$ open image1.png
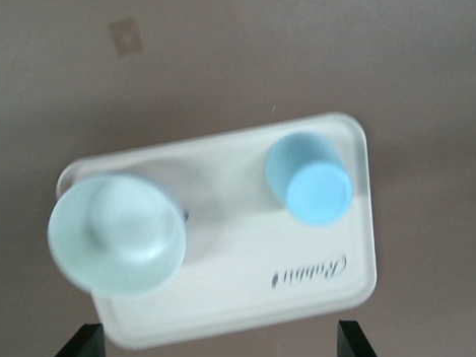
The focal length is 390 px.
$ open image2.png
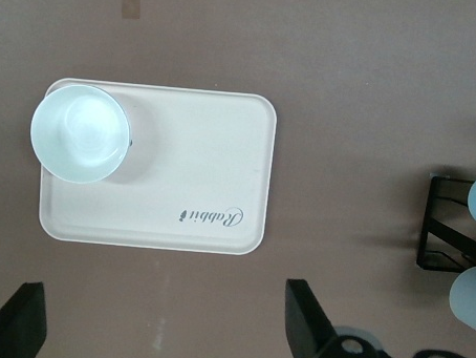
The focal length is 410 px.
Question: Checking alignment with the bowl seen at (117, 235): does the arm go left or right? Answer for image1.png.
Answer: That's left.

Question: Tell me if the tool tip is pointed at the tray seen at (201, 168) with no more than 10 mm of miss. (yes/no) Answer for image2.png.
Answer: No.

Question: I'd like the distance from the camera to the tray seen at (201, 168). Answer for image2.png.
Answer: Approximately 552 mm.

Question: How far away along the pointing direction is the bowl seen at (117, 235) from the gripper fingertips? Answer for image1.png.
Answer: Looks like 229 mm.

